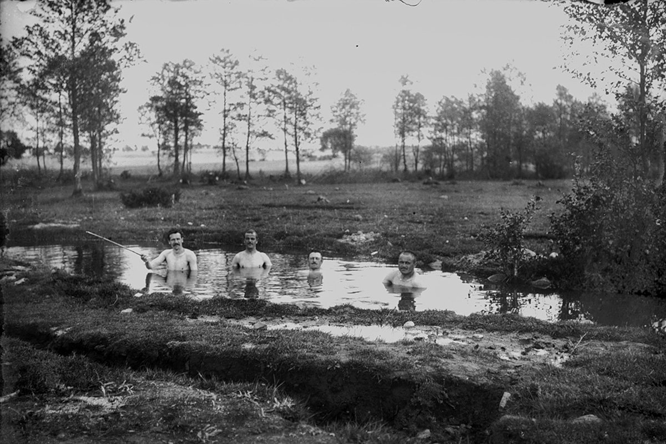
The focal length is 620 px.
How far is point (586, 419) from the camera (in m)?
4.777
